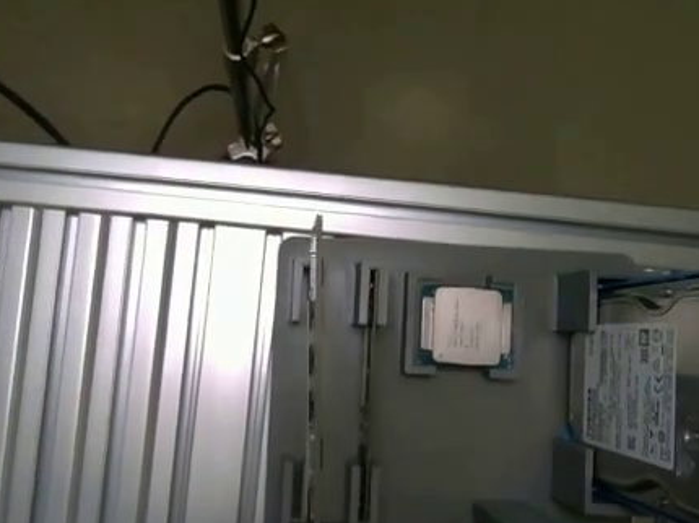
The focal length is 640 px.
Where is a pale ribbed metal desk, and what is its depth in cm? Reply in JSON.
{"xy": [57, 393], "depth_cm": 37.2}
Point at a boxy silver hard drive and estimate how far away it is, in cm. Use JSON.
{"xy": [664, 393], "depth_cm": 27.0}
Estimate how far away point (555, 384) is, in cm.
36.0
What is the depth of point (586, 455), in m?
0.322
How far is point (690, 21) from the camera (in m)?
1.268
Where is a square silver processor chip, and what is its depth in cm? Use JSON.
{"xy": [462, 325], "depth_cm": 35.0}
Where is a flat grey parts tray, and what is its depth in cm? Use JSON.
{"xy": [478, 457], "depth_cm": 35.8}
